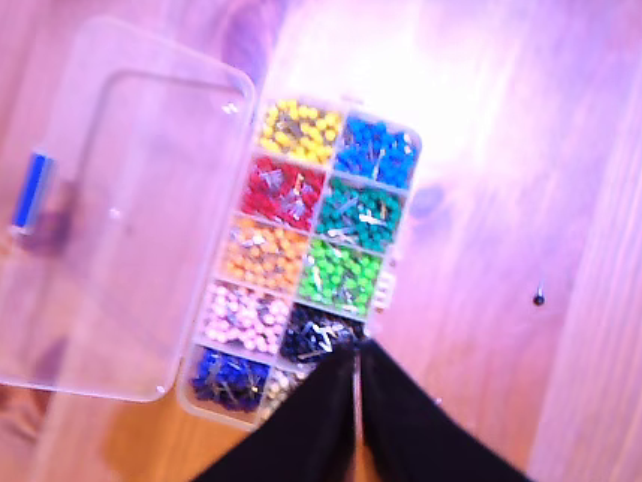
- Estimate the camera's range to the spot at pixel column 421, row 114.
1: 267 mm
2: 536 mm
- 1
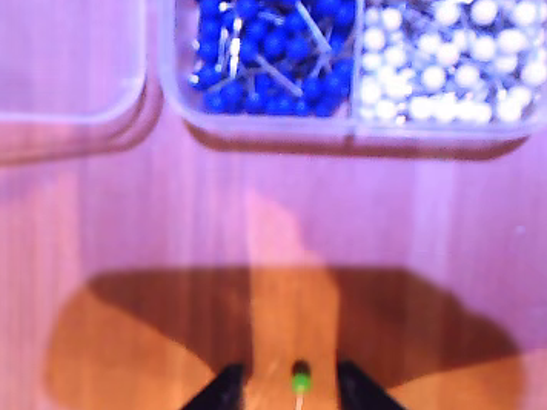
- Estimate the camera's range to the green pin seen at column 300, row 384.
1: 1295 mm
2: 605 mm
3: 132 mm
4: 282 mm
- 3
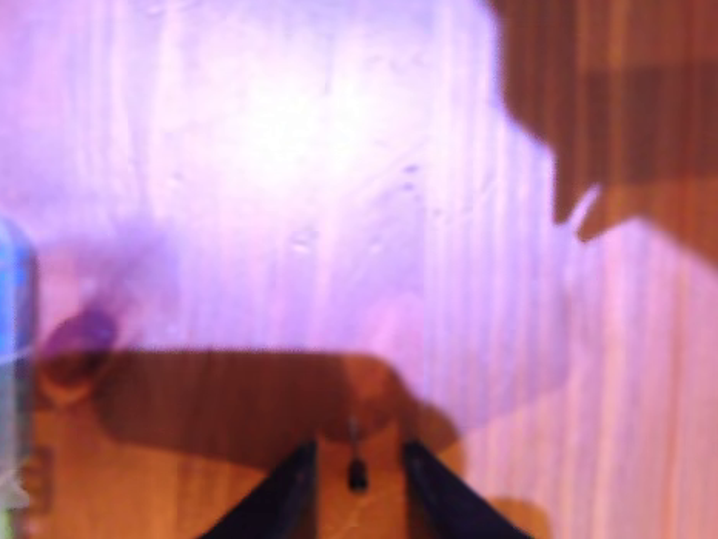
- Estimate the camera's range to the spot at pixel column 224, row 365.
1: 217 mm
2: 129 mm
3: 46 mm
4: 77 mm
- 2
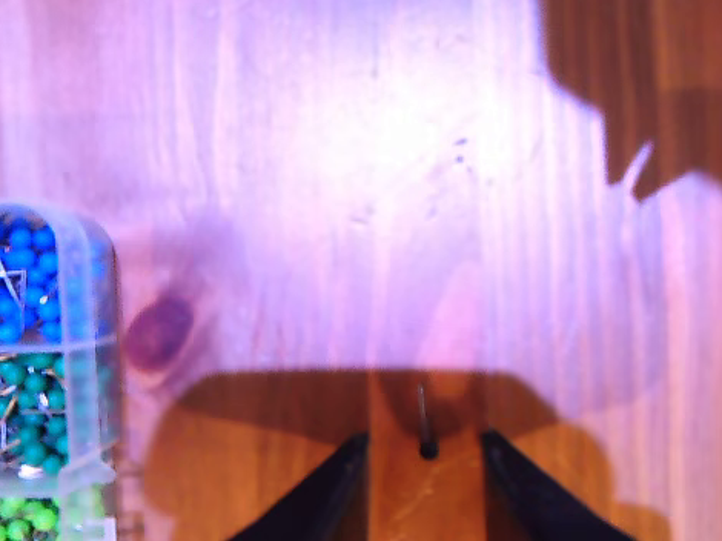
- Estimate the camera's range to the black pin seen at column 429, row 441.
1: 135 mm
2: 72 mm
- 1
